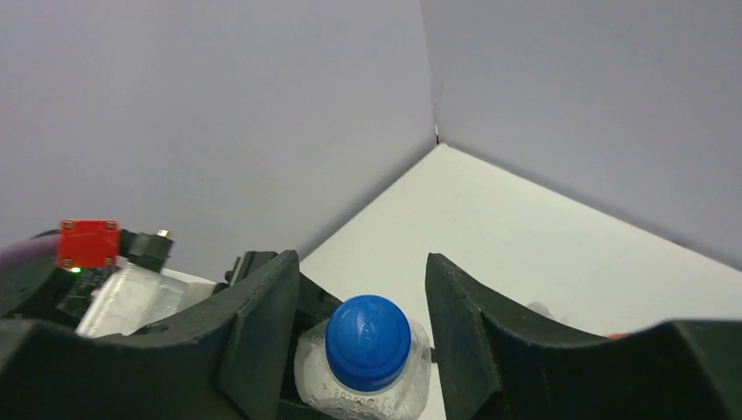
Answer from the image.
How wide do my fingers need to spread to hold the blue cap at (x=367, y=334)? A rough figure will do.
3 centimeters.
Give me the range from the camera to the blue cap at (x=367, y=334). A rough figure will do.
13 centimeters.
